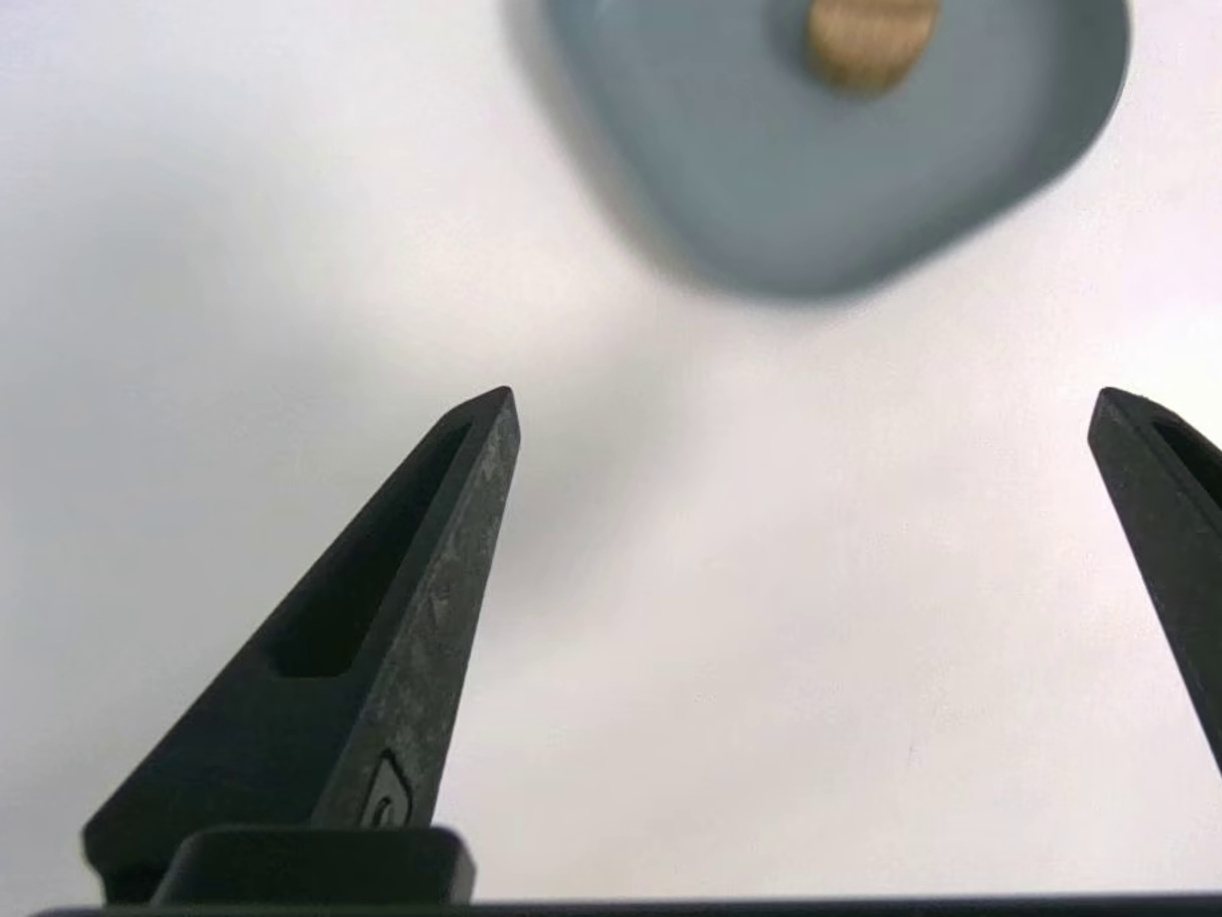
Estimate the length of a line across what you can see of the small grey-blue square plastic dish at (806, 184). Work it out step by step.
True size ~ 14.0 cm
Edge pixels: (604, 126), (1102, 126)
Size in the image = 1102 - 604 = 498 px
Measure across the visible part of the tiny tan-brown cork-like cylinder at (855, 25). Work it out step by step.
True size ~ 3.3 cm
Edge pixels: (807, 25), (934, 25)
Size in the image = 934 - 807 = 127 px
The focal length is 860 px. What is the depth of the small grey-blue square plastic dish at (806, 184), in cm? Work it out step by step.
Depth = focal length * true size / size in the image = 860 * 14.0 / 498 = 24.2 cm
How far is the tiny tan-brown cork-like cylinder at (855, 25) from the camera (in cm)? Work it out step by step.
Depth = focal length * true size / size in the image = 860 * 3.3 / 127 = 22.3 cm
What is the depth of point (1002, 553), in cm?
24.8
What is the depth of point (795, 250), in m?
0.24
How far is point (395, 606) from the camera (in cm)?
8.3
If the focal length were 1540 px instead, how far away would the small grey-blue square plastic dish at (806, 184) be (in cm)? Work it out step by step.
Depth = focal length * true size / size in the image = 1540 * 14.0 / 498 = 43.3 cm
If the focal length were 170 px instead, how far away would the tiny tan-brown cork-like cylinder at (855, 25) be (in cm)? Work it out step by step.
Depth = focal length * true size / size in the image = 170 * 3.3 / 127 = 4.4 cm
